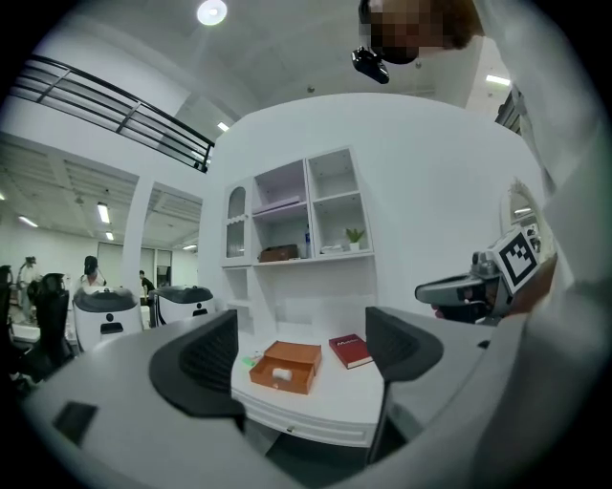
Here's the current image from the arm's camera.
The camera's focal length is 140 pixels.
Where in the image can you see any box?
<287, 360>
Is the gap between the camera and pixel <303, 150> smaller than 2.8 meters?
yep
